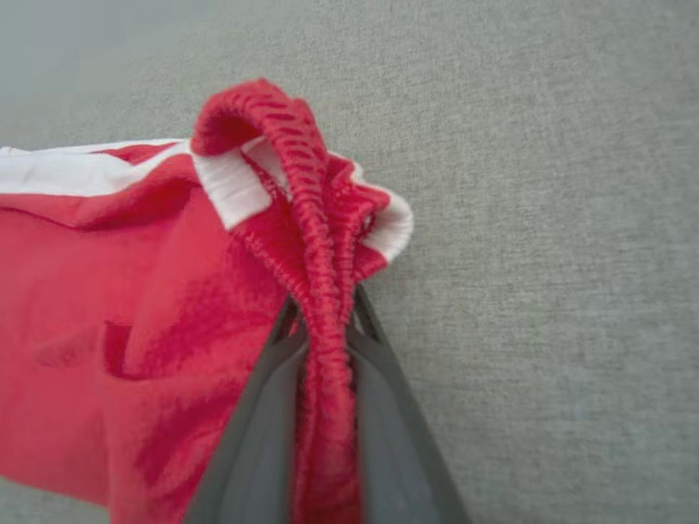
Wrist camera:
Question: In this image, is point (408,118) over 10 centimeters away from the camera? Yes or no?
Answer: Yes

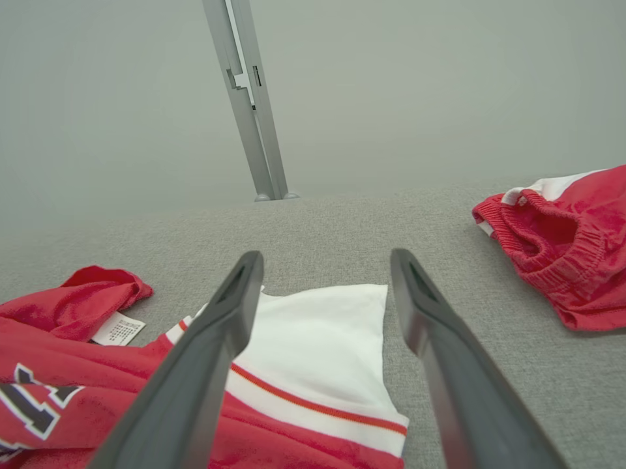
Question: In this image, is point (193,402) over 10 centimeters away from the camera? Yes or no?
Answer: No

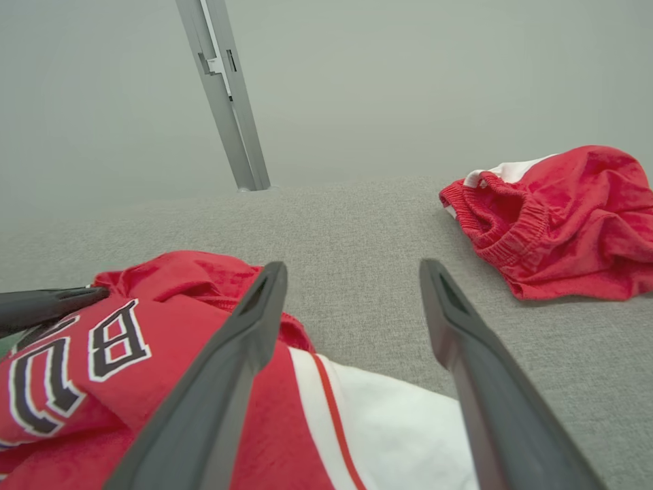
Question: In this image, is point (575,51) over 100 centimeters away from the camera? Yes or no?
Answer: No

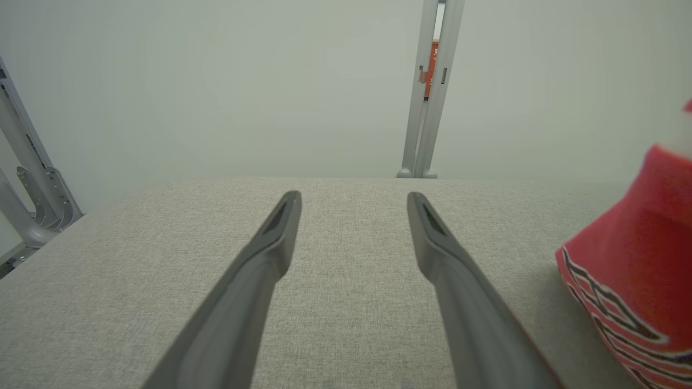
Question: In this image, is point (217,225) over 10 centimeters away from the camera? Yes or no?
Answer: Yes

